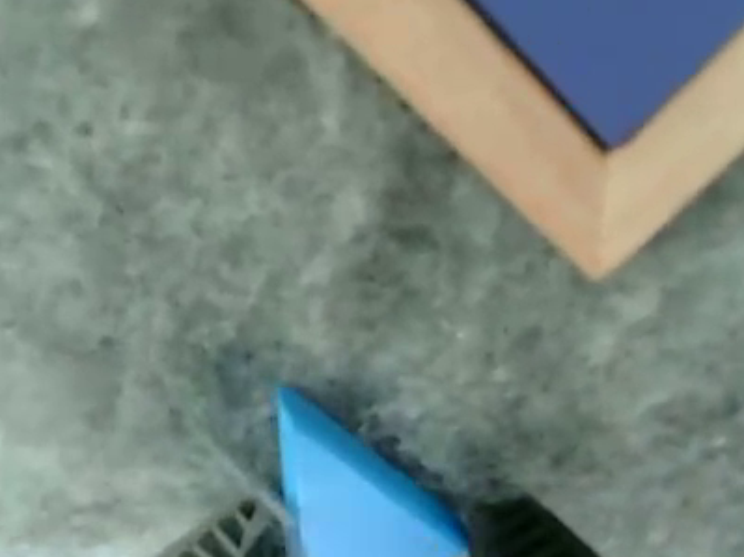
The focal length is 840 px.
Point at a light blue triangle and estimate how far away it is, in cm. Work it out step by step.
Location: (351, 524)
Opposite edges: (291, 538), (464, 526)
Size in the image = sqrt((464 - 291)**2 + (538 - 526)**2) = 173 px
Actual size ~ 2.4 cm
Distance = focal length * actual size / size in the image = 840 * 2.4 / 173 = 11.7 cm
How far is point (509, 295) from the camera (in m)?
0.102
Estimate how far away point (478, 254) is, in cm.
9.9
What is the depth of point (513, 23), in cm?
7.7
